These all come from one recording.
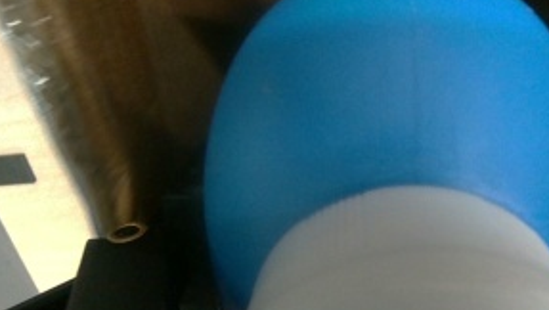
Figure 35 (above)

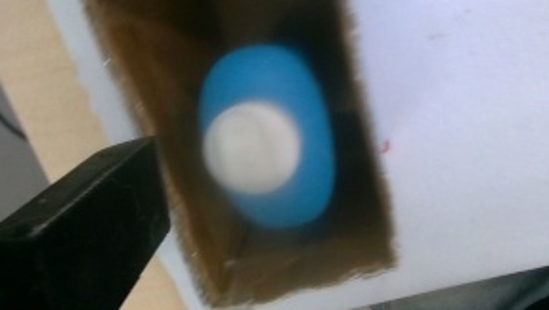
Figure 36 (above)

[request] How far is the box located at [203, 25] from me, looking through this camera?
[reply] 283 millimetres.
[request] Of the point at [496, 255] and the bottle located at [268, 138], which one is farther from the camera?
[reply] The point at [496, 255].
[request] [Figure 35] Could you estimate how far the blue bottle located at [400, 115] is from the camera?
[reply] 73 millimetres.
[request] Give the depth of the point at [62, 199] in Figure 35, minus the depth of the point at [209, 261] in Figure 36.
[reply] 88 millimetres.
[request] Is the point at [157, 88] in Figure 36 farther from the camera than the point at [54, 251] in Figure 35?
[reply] No.
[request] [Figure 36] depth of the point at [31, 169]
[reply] 1185 millimetres.
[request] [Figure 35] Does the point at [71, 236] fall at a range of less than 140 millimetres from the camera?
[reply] No.
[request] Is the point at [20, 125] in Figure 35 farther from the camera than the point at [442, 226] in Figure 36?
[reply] No.
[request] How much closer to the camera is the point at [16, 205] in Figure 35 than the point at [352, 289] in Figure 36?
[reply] 74 millimetres.
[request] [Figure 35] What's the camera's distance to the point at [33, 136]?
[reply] 279 millimetres.
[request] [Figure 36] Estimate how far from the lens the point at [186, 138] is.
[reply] 218 millimetres.
